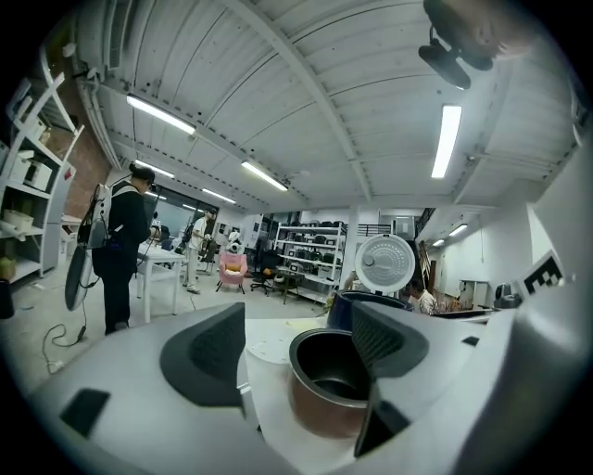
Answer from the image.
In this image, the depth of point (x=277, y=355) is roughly 33 cm.
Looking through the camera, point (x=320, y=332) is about 29 cm away.
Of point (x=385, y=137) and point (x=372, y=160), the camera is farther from point (x=372, y=160).
